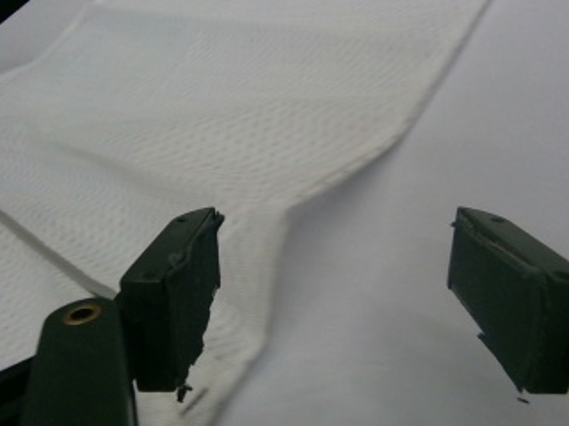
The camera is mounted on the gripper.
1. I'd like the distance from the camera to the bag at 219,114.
Around 250 millimeters.
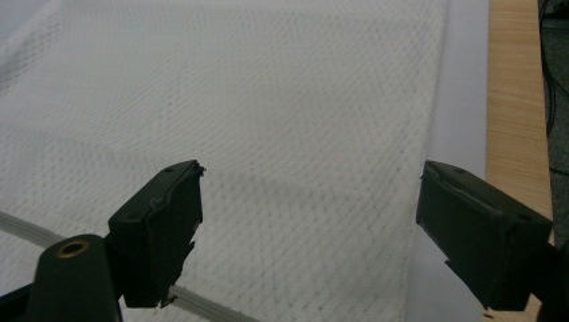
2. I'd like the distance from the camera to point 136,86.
Around 244 millimeters.
